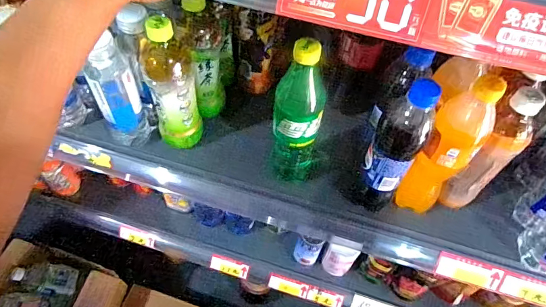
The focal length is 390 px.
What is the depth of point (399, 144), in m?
0.452
